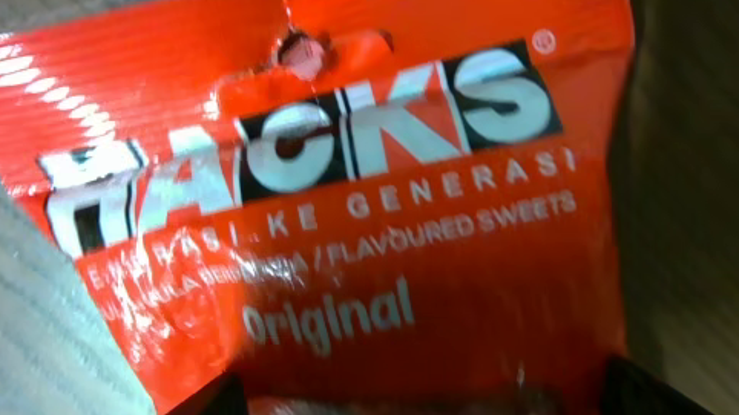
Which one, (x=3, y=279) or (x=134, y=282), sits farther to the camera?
(x=3, y=279)

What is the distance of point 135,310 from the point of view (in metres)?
0.089

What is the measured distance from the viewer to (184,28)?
0.090m

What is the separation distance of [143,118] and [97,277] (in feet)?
0.094

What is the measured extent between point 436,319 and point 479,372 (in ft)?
0.042

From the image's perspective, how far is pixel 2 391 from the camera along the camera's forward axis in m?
0.128

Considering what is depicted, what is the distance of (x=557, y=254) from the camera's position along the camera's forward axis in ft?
0.266

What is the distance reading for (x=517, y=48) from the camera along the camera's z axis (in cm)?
8.3

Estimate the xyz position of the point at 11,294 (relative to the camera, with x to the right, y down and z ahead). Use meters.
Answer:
(-0.083, 0.021, 0.122)

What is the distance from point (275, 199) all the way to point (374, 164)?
0.057 feet

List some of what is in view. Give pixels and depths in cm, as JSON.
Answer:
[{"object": "bag", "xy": [387, 153], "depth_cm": 8.2}]

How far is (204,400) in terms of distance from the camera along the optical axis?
7.7 cm

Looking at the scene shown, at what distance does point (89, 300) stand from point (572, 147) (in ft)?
0.364

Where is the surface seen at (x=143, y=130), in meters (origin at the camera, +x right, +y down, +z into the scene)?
(-0.039, -0.013, 0.091)

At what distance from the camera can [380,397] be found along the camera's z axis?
8.8cm

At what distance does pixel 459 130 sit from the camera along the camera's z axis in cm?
8.1

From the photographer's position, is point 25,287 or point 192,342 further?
point 25,287
